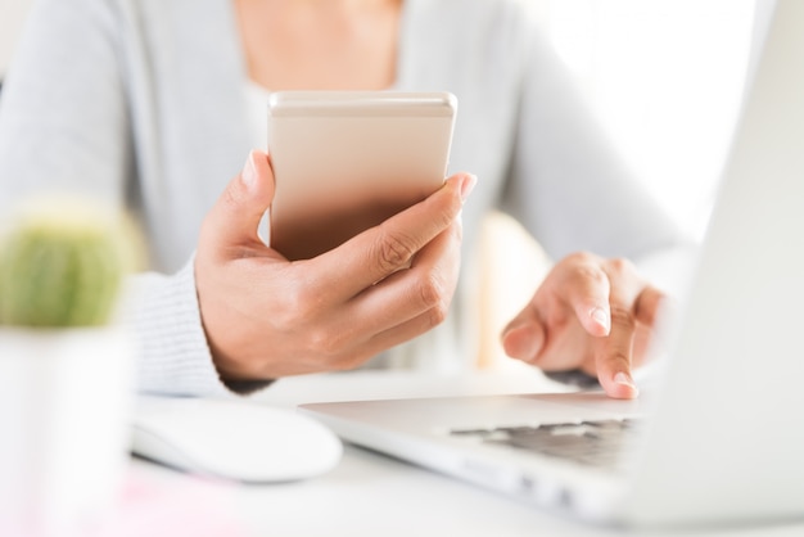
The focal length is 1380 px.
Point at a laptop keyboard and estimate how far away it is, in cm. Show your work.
Position in the image: (565, 440)
Opposite edges: (450, 432), (632, 441)
Size in the image = sqrt((632 - 450)^2 + (441 - 432)^2) = 182 px
Actual size: about 7.6 cm
Distance = focal length * actual size / size in the image = 1380 * 7.6 / 182 = 57.6 cm
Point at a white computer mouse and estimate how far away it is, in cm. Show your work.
Position in the image: (233, 438)
Opposite edges: (135, 425), (340, 454)
Size in the image = sqrt((340 - 135)^2 + (454 - 425)^2) = 207 px
Actual size: about 8.7 cm
Distance = focal length * actual size / size in the image = 1380 * 8.7 / 207 = 58.0 cm
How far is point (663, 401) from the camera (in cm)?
47.8
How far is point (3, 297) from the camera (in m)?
0.465
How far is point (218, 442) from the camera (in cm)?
57.2
